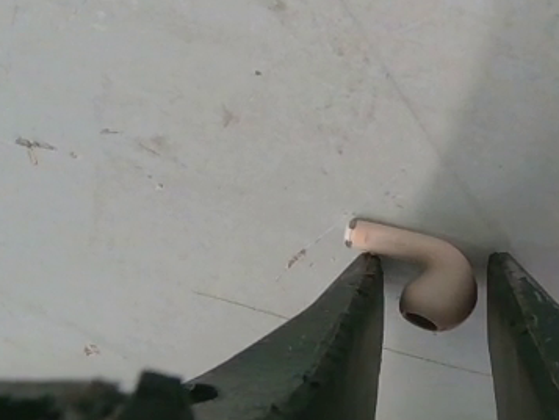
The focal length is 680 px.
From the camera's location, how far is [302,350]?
3.68 inches

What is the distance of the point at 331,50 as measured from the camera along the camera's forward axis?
12.4 centimetres

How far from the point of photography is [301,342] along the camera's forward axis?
0.096m

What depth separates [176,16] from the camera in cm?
12.7

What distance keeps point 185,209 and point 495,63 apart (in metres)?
0.073

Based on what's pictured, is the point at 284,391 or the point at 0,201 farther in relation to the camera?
the point at 0,201

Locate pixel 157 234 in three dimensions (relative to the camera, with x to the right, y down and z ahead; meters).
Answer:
(-0.026, 0.005, 0.158)

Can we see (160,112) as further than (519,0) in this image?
Yes

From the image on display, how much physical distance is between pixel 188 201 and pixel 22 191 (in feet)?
0.117

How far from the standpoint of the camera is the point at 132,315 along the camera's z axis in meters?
0.175

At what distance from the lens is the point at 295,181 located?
5.60 inches

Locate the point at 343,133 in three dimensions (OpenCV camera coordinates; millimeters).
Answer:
(13, -15, 133)

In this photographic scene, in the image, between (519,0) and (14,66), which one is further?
(14,66)

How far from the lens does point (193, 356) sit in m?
0.180

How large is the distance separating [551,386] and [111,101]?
0.101 metres

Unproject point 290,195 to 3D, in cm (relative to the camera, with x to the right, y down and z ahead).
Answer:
(0.3, -0.3, 14.5)

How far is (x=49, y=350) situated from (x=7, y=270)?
0.026m

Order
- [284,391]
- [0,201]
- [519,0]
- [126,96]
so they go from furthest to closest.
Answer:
[0,201], [126,96], [519,0], [284,391]

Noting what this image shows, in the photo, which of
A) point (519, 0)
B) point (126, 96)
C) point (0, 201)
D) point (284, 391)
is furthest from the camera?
point (0, 201)

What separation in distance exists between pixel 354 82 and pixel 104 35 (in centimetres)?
4.7

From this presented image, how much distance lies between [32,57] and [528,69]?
0.093 meters

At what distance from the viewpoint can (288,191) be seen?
14.4 cm

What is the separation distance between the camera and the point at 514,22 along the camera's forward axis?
0.113 m
